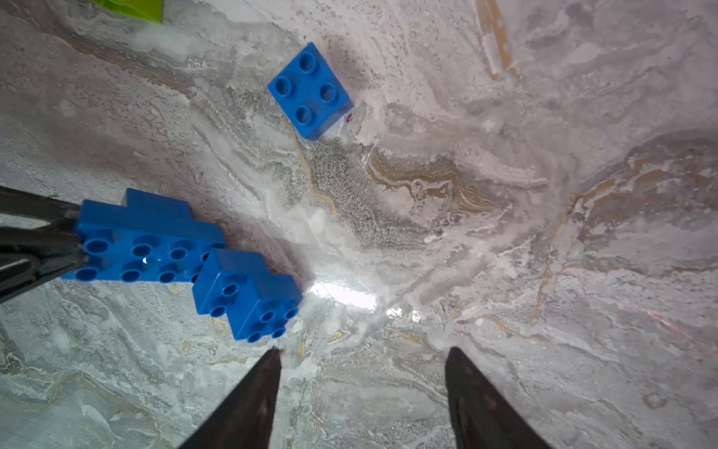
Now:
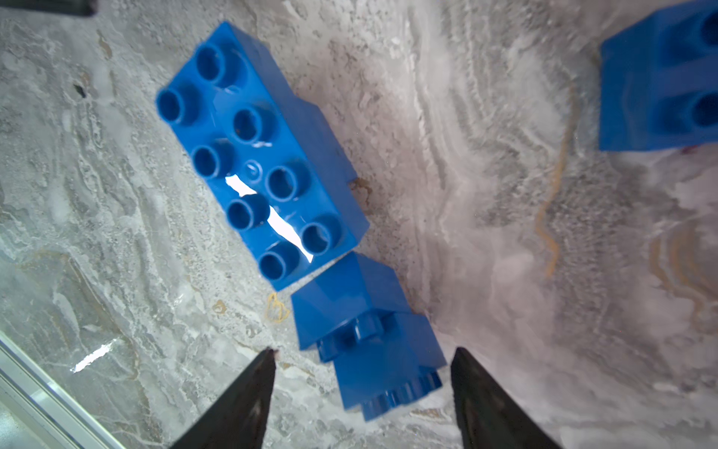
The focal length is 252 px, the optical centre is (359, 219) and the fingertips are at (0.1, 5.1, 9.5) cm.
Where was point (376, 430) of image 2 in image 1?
[317, 369]
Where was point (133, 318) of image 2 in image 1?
[139, 390]
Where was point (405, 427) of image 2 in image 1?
[330, 355]
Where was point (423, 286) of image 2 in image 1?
[284, 259]
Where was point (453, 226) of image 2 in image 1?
[277, 217]
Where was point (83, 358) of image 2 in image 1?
[120, 445]
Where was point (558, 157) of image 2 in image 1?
[299, 154]
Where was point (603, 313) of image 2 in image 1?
[374, 217]
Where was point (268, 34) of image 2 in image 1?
[133, 172]
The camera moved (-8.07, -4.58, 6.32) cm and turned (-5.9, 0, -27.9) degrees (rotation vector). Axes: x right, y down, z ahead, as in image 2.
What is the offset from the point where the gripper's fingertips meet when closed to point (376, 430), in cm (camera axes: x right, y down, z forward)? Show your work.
In image 1: (317, 369)
Lens distortion: small
With the camera's turn undone = (317, 369) rotated by (5.9, 0, 27.9) degrees = (263, 302)
Disparity in y = 302 − 430 = -128 px
Pixels from centre = 302 − 219 = 83 px
Depth = (focal length × move down − pixels from centre × move ahead) ÷ disparity = (252 × (-4.58) − 83 × 6.32) ÷ (-128) = (-1154.16 − 524.56) ÷ (-128) = -1678.72 ÷ (-128) = 13.1 cm
Right of the camera ≈ 0.9 cm
Down from the camera ≈ 10.2 cm
From the fingertips = (right, down, depth) − fingertips = (0.9, 10.2, 13.1) − (0.1, 5.1, 9.5) = (0.8, 5.1, 3.6) cm
Between the fingers? no
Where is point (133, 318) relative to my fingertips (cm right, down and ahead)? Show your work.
In image 1: (139, 390)
Lens distortion: small, but non-square pixels can throw off triangulation
Depth ≈ 15.4 cm
Right of the camera ≈ -13.8 cm
Down from the camera ≈ 5.7 cm
From the fingertips = (right, down, depth) − fingertips = (-13.8, 5.7, 15.4) − (0.1, 5.1, 9.5) = (-13.9, 0.6, 5.9) cm
Between the fingers? no
